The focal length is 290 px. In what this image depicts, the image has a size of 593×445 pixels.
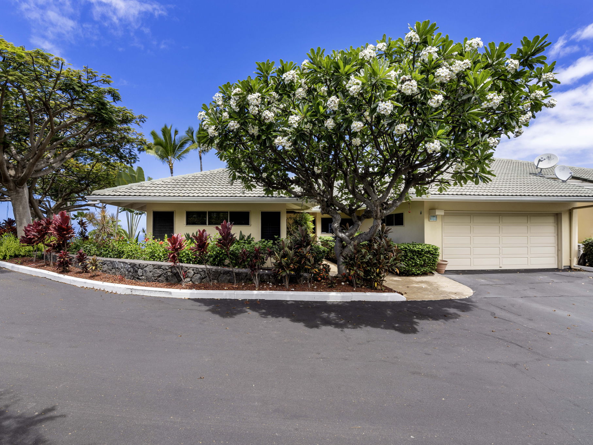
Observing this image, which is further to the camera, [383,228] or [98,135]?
[98,135]

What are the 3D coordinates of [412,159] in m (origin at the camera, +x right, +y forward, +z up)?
(2.72, 6.97, 1.48)

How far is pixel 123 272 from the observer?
29.1 feet

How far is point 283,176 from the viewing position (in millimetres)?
8453

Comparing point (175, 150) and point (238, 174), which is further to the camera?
point (175, 150)

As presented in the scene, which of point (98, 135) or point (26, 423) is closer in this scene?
point (26, 423)

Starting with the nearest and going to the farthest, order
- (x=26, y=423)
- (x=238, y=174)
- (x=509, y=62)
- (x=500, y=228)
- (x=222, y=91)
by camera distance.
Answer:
(x=26, y=423) → (x=509, y=62) → (x=222, y=91) → (x=238, y=174) → (x=500, y=228)

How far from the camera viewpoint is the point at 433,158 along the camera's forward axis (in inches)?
268

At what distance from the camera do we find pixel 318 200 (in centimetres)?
833

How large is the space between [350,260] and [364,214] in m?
1.35

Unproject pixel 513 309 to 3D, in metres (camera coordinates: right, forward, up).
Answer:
(4.97, 6.90, -2.01)

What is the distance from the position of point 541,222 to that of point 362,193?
28.3 ft

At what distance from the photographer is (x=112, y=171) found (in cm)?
2119

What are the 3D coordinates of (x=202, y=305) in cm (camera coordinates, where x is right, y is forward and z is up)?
(-216, 661, -189)

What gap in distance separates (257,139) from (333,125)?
69.0 inches

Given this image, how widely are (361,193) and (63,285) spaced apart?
9134mm

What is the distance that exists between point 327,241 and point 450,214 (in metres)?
5.41

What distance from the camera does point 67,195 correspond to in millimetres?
22348

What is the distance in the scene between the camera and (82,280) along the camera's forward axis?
8.24m

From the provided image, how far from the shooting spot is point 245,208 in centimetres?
1150

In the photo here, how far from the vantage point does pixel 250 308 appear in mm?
6458

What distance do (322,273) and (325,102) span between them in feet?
14.3

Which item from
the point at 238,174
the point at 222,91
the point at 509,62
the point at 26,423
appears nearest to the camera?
the point at 26,423
